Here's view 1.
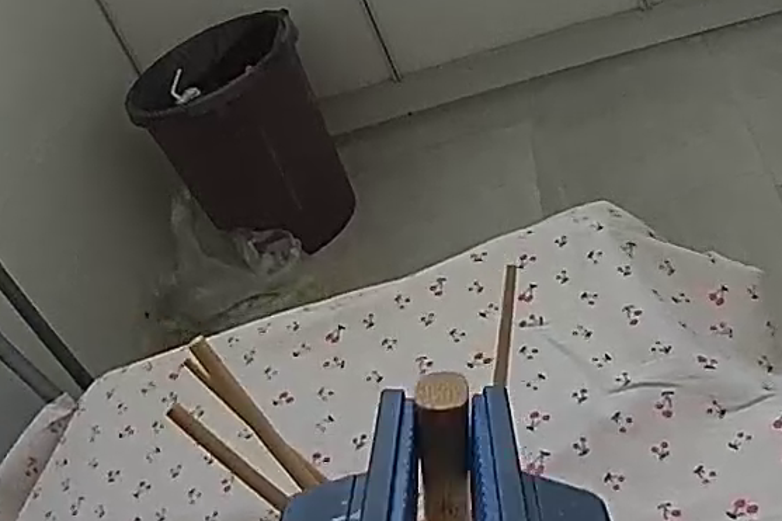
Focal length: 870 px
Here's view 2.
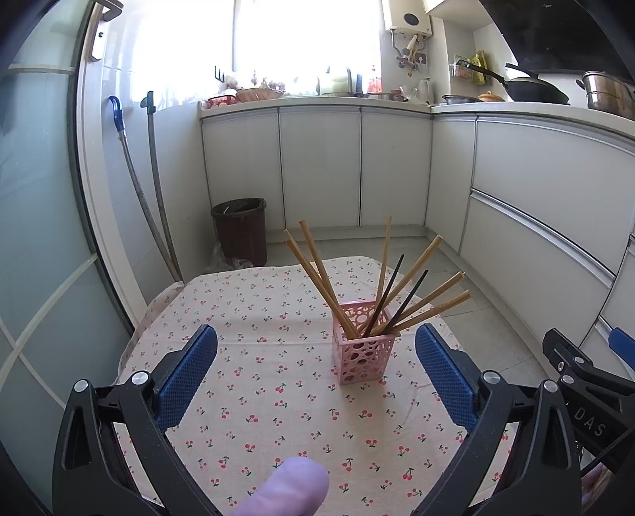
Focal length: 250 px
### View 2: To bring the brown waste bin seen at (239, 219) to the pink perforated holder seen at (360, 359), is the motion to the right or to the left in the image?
Right

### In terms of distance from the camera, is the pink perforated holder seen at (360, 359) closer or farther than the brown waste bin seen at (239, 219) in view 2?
Closer

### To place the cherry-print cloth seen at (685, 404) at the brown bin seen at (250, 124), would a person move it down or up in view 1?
Up

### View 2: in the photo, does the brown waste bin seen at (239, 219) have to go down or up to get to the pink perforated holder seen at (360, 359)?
Down

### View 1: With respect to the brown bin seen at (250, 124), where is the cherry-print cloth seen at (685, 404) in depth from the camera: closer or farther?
Closer

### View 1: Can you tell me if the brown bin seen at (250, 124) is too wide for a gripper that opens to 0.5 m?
No

